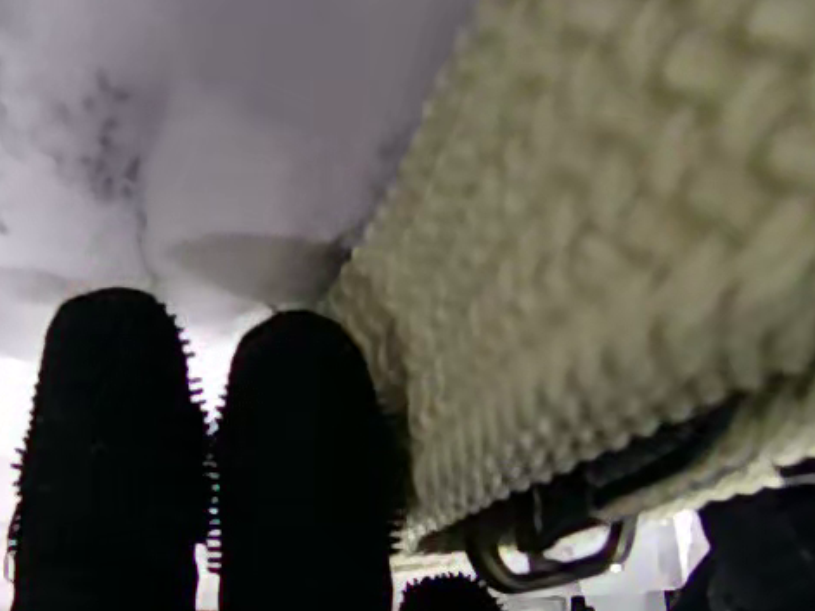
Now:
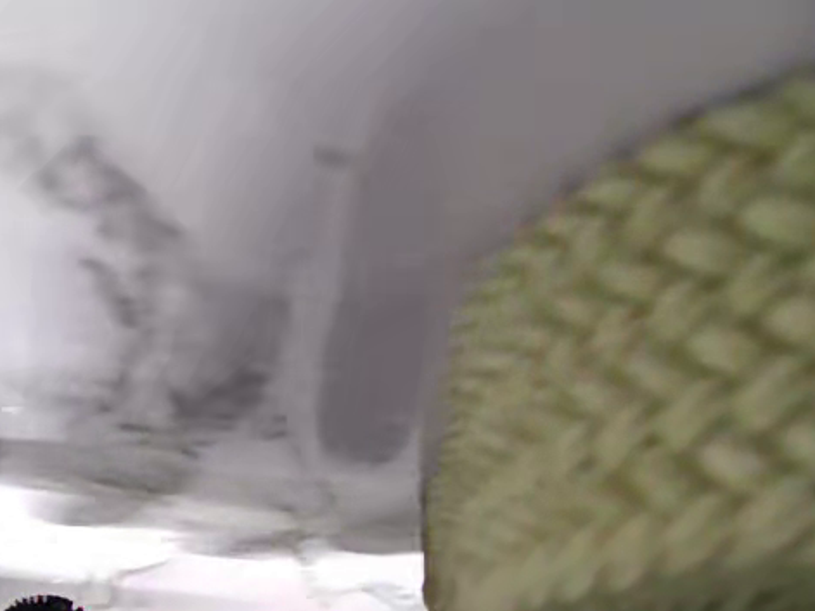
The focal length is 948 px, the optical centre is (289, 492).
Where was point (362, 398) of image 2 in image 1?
[242, 133]
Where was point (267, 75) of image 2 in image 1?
out of view
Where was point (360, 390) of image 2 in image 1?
[244, 118]
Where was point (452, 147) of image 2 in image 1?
out of view
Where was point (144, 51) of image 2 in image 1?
out of view
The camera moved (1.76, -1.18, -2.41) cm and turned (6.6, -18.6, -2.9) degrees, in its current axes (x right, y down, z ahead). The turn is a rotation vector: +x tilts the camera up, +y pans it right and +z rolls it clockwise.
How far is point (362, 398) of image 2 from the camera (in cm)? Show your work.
Match in image 1: (242, 133)
Lens distortion: small
Corrected for the turn = (242, 133) rotated by (-6.6, 18.6, 2.9) degrees = (569, 248)
Shift in x = 569 - 362 = 207 px
Pixels from centre = 569 - 289 = 280 px
Depth = (focal length * move right - pixels from centre * move ahead) / shift = (948 * 1.76 - 280 * (-2.41)) / 207 = (1668.48 - (-674.8)) / 207 = 2343.28 / 207 = 11.3 cm
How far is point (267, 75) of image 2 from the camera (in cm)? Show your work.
Match in image 1: out of view, so can't triangulate
Estimated depth: about 6.4 cm
